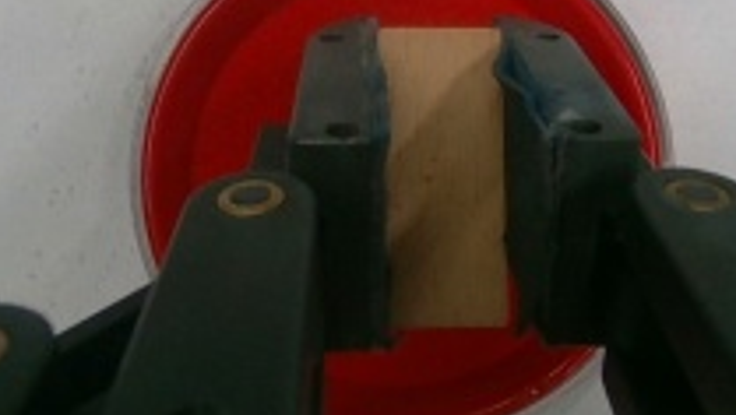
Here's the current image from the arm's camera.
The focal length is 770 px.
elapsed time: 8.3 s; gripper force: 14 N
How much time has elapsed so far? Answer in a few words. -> 8.3 seconds
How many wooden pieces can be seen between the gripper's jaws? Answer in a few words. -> Just one
Which has more distance from the camera: the surface at [110, 339] or the surface at [357, 402]? -> My answer is the surface at [357, 402].
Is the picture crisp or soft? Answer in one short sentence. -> The picture is somewhat soft and lacks fine detail.
Estimate the distance between the camera and the small wooden block seen at [445, 188]. -> Around 10.1cm.
How far off is the surface at [413, 142] from whoever took this picture? -> Maybe 10.1cm.
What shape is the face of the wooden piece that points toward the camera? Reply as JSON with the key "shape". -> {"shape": "rectangle"}
